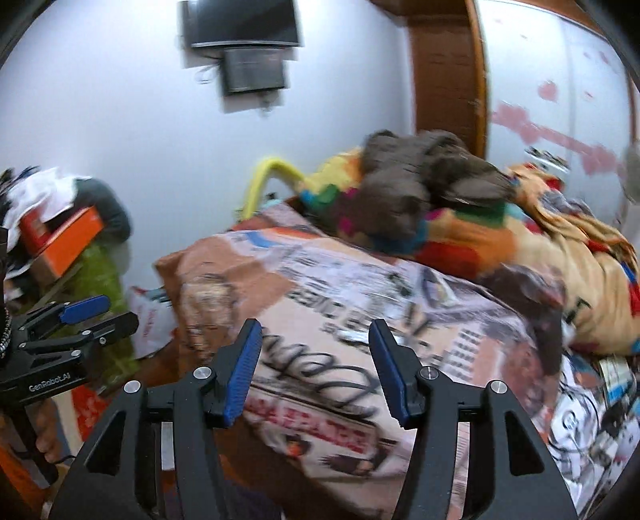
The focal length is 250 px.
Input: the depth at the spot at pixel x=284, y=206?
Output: ~35.0 inches
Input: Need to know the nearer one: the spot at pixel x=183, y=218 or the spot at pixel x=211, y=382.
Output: The spot at pixel x=211, y=382
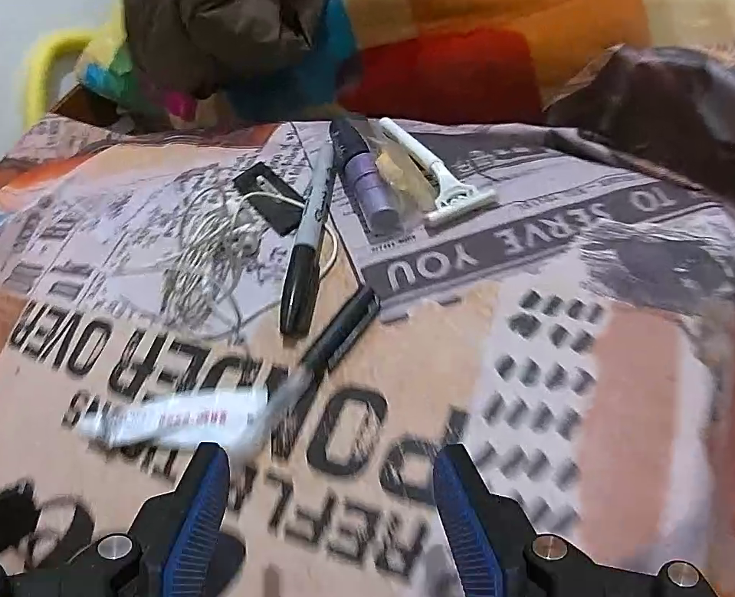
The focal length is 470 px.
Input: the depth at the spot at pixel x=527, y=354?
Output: ~7.4 inches
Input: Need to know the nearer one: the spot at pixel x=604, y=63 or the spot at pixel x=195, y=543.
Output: The spot at pixel x=195, y=543
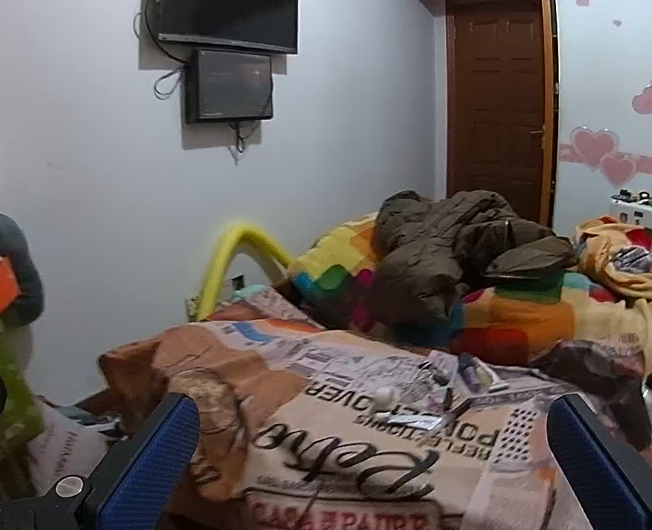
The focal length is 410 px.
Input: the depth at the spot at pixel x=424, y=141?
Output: ~117.6 inches
